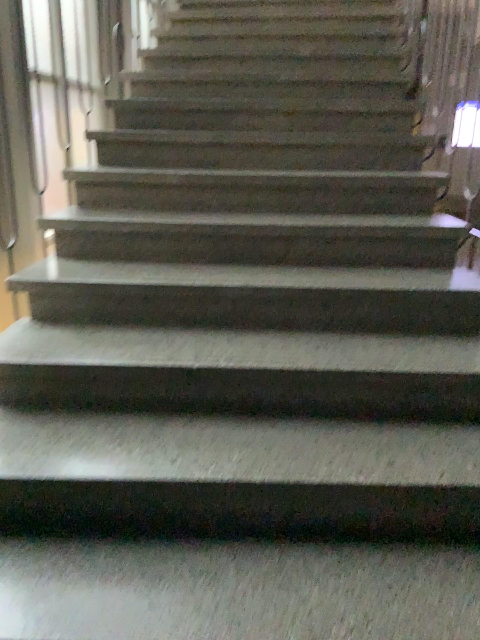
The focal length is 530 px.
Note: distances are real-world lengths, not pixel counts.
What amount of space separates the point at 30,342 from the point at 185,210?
36.5 inches

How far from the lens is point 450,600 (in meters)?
1.15

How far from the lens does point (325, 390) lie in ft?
5.04

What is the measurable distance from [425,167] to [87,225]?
149cm

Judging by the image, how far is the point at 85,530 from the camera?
1.31m

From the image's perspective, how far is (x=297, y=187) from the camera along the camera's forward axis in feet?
7.82

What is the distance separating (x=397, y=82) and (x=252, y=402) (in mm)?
2260

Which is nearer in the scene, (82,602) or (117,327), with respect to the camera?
(82,602)

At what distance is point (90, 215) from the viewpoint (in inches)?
87.1

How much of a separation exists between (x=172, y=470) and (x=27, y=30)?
1.74m

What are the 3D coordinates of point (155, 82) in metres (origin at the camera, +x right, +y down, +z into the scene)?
(-0.51, -1.39, 3.21)

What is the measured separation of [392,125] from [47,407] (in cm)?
215

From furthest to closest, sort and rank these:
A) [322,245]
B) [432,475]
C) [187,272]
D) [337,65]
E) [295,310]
[337,65]
[322,245]
[187,272]
[295,310]
[432,475]

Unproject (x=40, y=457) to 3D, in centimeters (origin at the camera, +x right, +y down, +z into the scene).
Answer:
(-51, 37, 136)

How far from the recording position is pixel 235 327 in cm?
178

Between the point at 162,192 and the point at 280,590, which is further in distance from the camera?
the point at 162,192

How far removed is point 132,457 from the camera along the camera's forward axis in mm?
1356

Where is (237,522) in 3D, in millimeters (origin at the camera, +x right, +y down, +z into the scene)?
(-4, 515, 1314)

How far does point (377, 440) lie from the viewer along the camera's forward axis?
1.47m

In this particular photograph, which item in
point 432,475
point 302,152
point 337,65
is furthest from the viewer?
point 337,65

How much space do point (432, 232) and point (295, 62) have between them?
71.3 inches

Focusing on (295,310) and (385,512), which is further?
(295,310)

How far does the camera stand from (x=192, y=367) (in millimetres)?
1548
